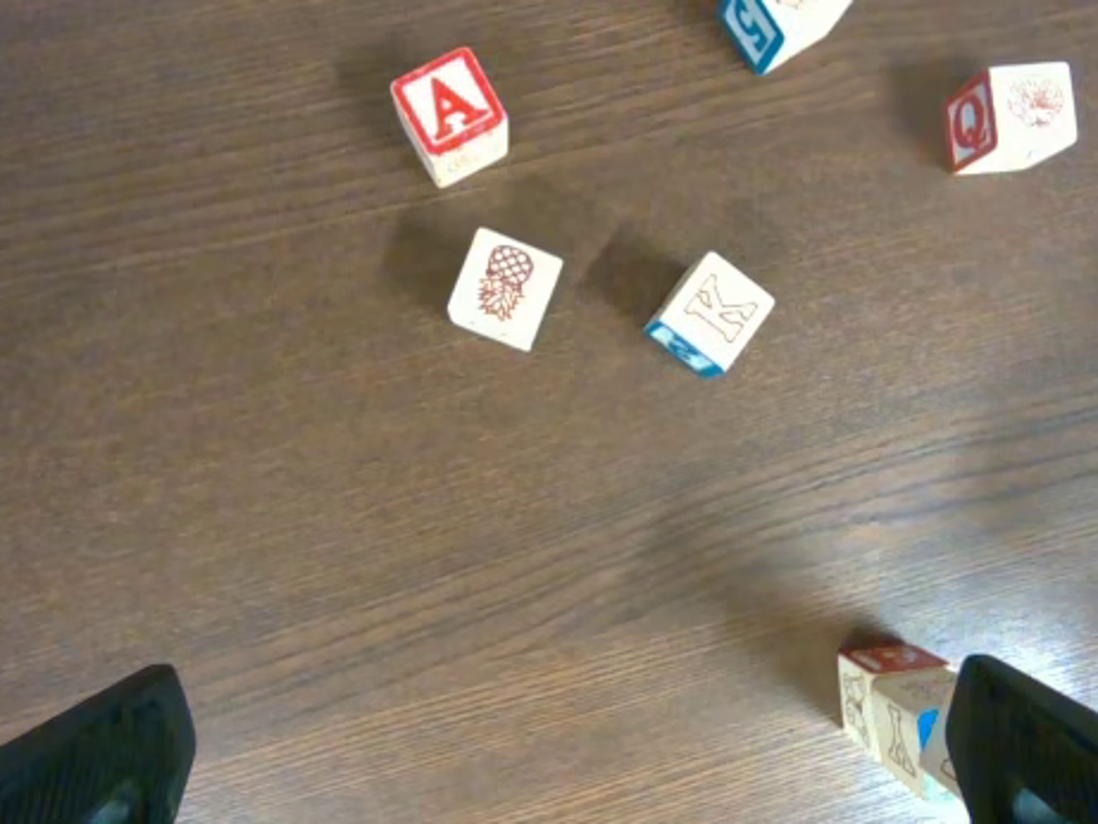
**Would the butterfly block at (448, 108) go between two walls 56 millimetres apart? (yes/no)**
yes

